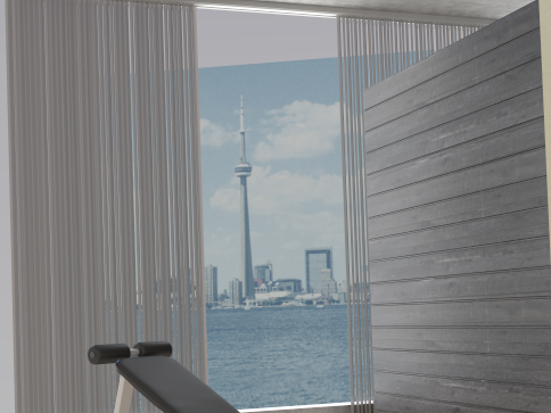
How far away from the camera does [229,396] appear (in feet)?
116

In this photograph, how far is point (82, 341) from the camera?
18.7ft

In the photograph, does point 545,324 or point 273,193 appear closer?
point 545,324

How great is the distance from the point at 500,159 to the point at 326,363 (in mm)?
30921

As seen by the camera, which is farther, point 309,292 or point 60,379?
point 309,292

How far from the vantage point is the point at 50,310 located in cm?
570

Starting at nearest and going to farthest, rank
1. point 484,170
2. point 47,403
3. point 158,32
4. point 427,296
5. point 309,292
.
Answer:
1. point 484,170
2. point 427,296
3. point 47,403
4. point 158,32
5. point 309,292

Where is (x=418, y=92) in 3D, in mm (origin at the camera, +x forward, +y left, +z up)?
(5321, -746, 592)

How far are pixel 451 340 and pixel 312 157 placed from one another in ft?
101

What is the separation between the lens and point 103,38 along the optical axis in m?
6.00

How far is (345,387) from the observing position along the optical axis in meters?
34.8

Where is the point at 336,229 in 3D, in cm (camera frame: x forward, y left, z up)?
(3536, -213, -81)

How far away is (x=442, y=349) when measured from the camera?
504cm

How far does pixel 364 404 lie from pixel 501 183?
225 cm

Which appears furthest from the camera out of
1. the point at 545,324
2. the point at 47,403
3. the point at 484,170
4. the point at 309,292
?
the point at 309,292

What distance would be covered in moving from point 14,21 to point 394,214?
2401 millimetres

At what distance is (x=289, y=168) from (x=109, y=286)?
30122 mm

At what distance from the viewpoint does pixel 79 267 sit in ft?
19.0

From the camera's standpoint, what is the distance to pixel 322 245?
3537cm

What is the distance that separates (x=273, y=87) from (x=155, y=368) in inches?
1274

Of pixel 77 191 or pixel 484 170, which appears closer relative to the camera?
pixel 484 170

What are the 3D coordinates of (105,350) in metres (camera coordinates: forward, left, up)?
(4.22, 0.72, -0.61)

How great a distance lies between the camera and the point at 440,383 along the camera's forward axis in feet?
16.6
